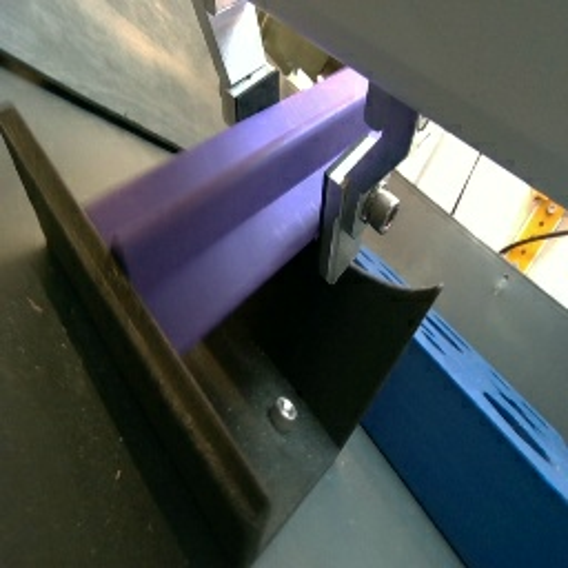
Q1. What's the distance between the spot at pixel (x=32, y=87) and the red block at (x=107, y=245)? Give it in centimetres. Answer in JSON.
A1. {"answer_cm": null}

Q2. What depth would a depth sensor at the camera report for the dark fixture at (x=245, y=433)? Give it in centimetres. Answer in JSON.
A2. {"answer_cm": 12.2}

